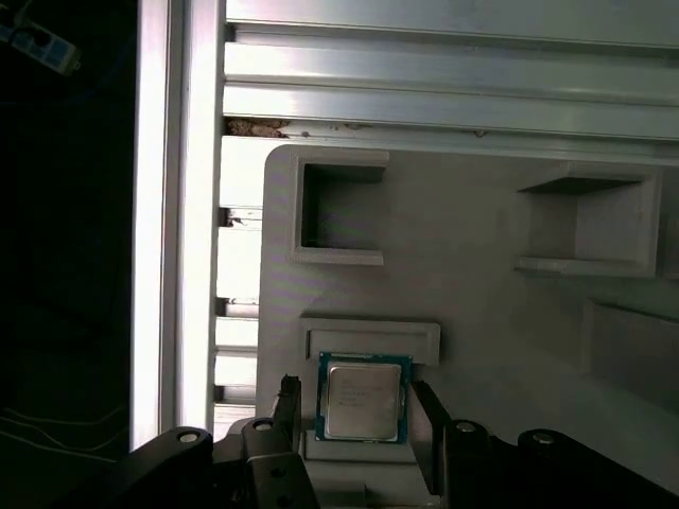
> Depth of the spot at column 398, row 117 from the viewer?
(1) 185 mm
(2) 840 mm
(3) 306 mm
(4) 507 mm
1
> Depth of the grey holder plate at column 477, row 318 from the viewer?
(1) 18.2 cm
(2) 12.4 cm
1
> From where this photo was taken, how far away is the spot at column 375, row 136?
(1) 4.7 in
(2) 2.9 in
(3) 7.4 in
3
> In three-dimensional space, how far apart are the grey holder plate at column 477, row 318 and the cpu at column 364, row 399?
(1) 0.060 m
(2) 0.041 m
1
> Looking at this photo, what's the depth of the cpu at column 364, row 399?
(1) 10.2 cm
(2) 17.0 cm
2
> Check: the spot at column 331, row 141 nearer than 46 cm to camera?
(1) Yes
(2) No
1
